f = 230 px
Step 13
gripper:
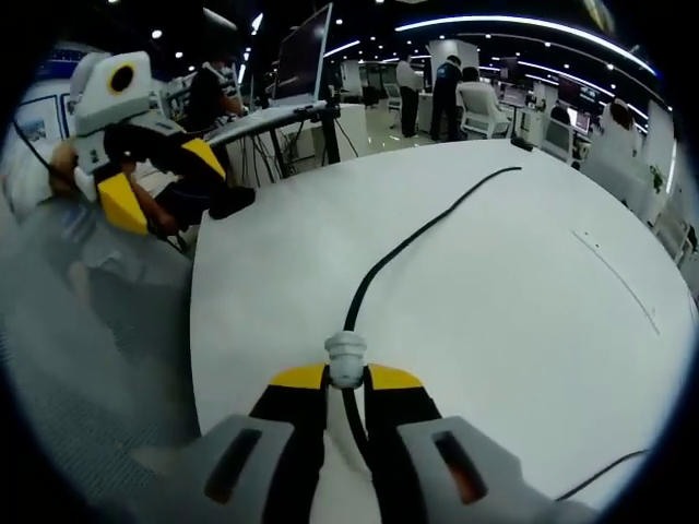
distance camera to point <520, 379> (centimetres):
14
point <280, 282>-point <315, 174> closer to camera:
point <280, 282>
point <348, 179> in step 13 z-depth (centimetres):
42
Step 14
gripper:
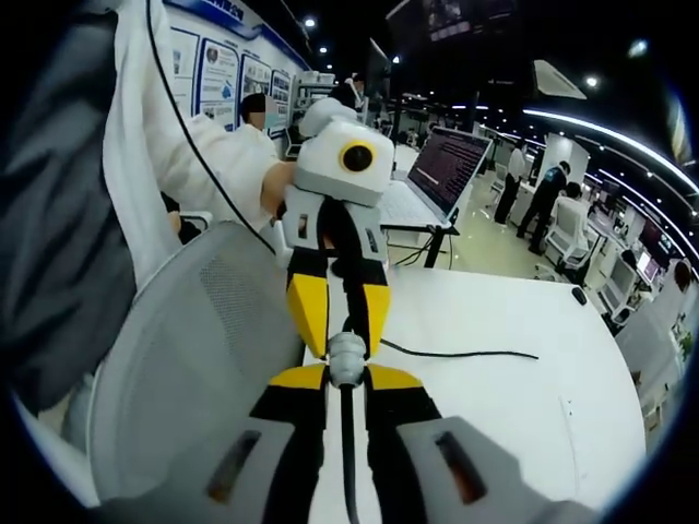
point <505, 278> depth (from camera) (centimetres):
64
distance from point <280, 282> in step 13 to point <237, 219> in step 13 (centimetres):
19
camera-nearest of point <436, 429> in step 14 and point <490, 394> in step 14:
point <436, 429> in step 14
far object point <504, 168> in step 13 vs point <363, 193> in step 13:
point <504, 168> in step 13
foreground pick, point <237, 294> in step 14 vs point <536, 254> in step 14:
point <237, 294> in step 14
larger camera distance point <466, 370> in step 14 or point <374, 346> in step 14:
point <466, 370> in step 14
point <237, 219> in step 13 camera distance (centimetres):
36
